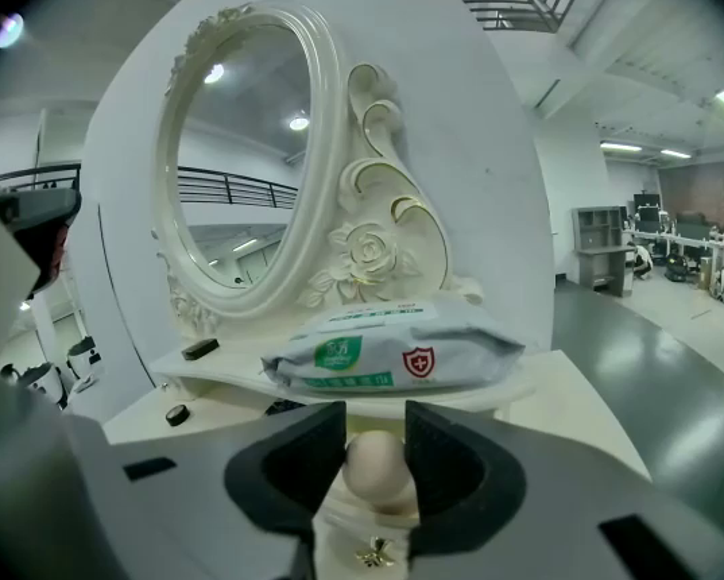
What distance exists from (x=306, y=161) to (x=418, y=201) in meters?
0.144

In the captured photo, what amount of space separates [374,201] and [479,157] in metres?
0.142

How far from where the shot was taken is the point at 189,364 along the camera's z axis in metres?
0.311

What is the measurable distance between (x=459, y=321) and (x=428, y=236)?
127 millimetres

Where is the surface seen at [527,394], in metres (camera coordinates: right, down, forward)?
(0.109, 0.067, 0.099)

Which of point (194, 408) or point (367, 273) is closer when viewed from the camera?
point (367, 273)

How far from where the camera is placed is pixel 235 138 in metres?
3.381

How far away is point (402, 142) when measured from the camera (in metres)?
0.222

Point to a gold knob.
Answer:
(376, 553)

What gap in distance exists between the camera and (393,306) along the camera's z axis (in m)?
0.177

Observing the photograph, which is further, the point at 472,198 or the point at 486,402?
the point at 472,198

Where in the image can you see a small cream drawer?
[344,518]

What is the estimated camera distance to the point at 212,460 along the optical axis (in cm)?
4.3

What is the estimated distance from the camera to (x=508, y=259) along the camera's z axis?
21.9 cm

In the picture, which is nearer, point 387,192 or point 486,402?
point 486,402

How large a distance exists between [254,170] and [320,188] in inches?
209.19

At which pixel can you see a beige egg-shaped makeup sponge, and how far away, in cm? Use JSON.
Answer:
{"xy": [379, 464], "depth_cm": 8.5}

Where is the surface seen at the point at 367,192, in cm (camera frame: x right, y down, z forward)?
(0.5, -11.1, 22.1)

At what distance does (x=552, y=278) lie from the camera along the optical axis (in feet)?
0.681

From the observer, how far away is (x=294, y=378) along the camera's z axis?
143mm
